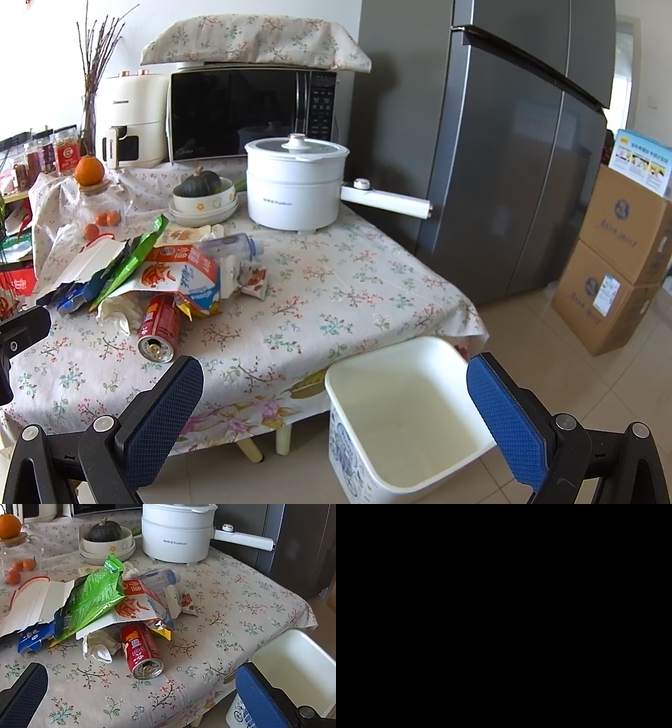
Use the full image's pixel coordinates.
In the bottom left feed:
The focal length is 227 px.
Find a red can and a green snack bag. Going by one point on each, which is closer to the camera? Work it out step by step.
Red can: at (142, 651), depth ~ 32.0 cm
Green snack bag: at (91, 598), depth ~ 39.6 cm
Comparison: 32.0 < 39.6
Answer: red can
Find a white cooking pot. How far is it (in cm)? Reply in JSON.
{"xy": [173, 528], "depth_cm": 59.5}
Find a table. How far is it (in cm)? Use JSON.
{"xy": [242, 608], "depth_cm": 48.9}
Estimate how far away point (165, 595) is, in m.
0.450
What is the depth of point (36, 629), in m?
0.351
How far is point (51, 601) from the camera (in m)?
0.387
